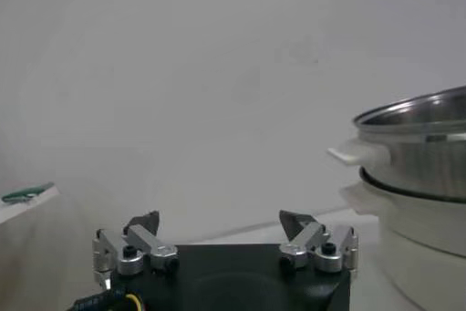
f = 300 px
how big is the white handle at (x=357, y=152) lengthwise
[cm] Leave out the unit.
7.2
What depth does the camera see the white handle at (x=357, y=152) at? [cm] Leave out the unit.
33.2
